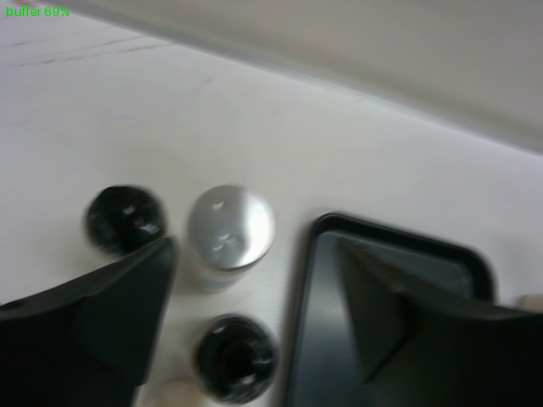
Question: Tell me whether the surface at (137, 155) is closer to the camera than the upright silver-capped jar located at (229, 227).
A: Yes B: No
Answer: B: No

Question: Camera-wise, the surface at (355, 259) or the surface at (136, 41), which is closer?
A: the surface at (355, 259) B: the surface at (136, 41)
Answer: A: the surface at (355, 259)

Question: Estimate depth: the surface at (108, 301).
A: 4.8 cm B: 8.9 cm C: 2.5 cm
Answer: B: 8.9 cm

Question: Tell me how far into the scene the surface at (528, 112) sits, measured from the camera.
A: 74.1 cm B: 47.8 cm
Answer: B: 47.8 cm

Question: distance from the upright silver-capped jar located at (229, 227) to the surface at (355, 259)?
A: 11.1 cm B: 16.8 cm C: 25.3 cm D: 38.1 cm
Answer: A: 11.1 cm

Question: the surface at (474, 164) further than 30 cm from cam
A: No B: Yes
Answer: B: Yes

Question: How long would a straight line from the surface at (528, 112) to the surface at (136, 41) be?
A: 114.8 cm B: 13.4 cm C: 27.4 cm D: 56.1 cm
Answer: D: 56.1 cm

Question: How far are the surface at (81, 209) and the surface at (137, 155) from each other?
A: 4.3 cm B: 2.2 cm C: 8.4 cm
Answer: C: 8.4 cm

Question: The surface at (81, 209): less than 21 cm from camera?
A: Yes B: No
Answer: B: No

